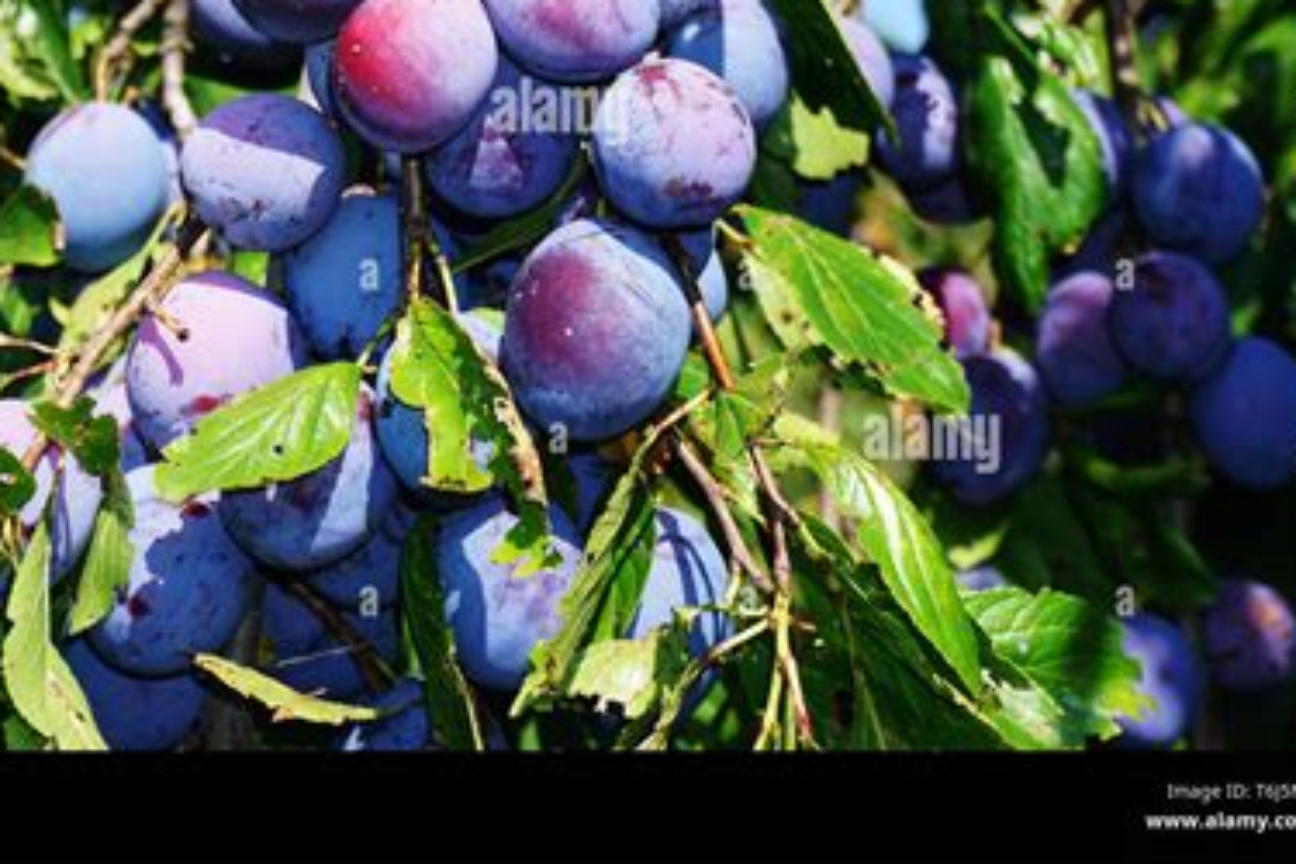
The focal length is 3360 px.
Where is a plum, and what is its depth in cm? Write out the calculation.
Location: (592, 330)
Edge pixels: (578, 440), (609, 226)
Apparent size = √((609 - 578)² + (440 - 226)²) = 216 px
True size ≈ 3.9 cm
Depth = focal length × true size / apparent size = 3360 × 3.9 / 216 = 60.7 cm
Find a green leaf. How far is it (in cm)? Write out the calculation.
Location: (851, 309)
Edge pixels: (741, 212), (965, 399)
Apparent size = √((965 - 741)² + (399 - 212)²) = 292 px
True size ≈ 5.6 cm
Depth = focal length × true size / apparent size = 3360 × 5.6 / 292 = 64.4 cm
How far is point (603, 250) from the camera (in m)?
0.617
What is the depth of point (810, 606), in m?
0.626
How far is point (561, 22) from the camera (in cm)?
61.8
